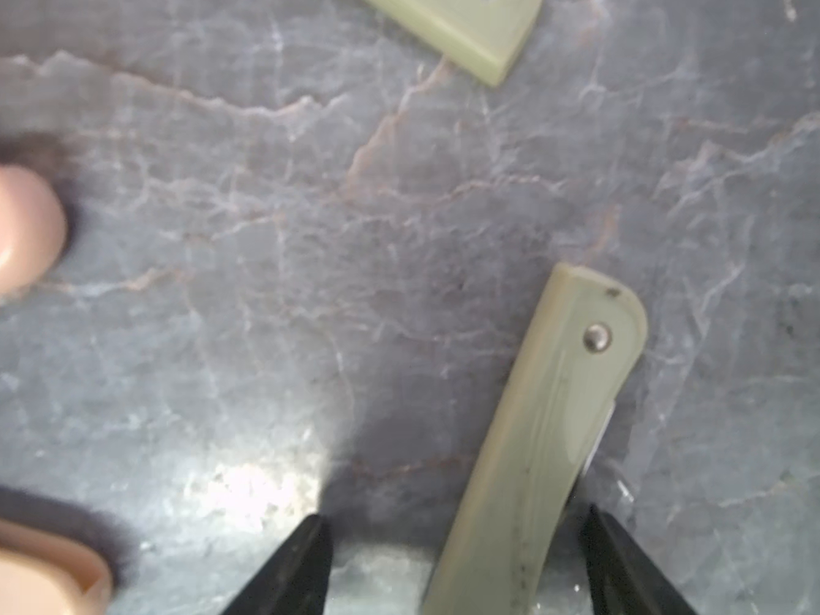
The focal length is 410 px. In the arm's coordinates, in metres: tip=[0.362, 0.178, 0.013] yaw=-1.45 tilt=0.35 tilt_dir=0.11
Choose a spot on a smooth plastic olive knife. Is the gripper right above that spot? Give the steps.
Smooth plastic olive knife: pixel (587, 329)
Going straight down, the gripper lands at: (454, 542)
Gap right in the image ≈ 0.026 m
Gap up in the image ≈ 0.048 m
Image right, in the arm's axes = (cos(yaw), sin(yaw)) = (cos(-1.45), sin(-1.45)) = (0.121, -0.993)
Image up, in the arm's axes = (-sin(yaw), cos(yaw)) = (0.993, 0.121)
Move = gap right × image right + gap up × image up = 0.026 × (0.121, -0.993) + 0.048 × (0.993, 0.121) = (0.051, -0.020) m
New position = tip + move = (0.362, 0.178) + (0.051, -0.020) = (0.413, 0.158) m
Distance to move = √(0.051² + (-0.020)²) = 0.055 m
Lined up (within 0.02 m)? 0.055 ≥ 0.02, so no
